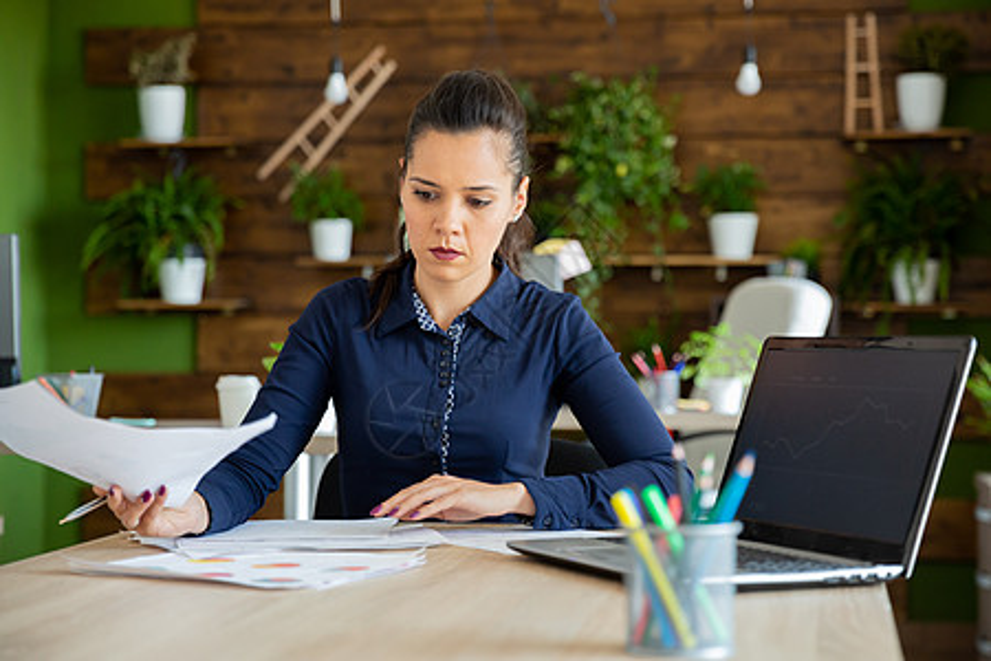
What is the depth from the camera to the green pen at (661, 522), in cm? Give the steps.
Edge pixels: (645, 487), (683, 550)
Physical size parallel to the image plane ≈ 5.3 cm
Size in the image = √((683 − 645)² + (550 − 487)²) = 74 px
Focal length ≈ 1320 px
Depth = focal length × physical size / size in the image = 1320 × 5.3 / 74 = 94.5 cm
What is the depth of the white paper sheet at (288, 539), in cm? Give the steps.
Edge pixels: (137, 541), (436, 531)
Physical size parallel to the image plane ≈ 33.1 cm
Size in the image = √((436 − 137)² + (541 − 531)²) = 299 px
Depth = focal length × physical size / size in the image = 1320 × 33.1 / 299 = 146.1 cm
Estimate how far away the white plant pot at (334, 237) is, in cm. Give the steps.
Edge pixels: (331, 218), (331, 263)
Physical size parallel to the image plane ≈ 18.1 cm
Size in the image = 263 − 218 = 45 px
Depth = focal length × physical size / size in the image = 1320 × 18.1 / 45 = 530.9 cm
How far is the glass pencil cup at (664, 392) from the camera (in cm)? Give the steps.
Edge pixels: (666, 370), (666, 414)
Physical size parallel to the image plane ≈ 12.1 cm
Size in the image = 414 − 370 = 44 px
Depth = focal length × physical size / size in the image = 1320 × 12.1 / 44 = 363.0 cm
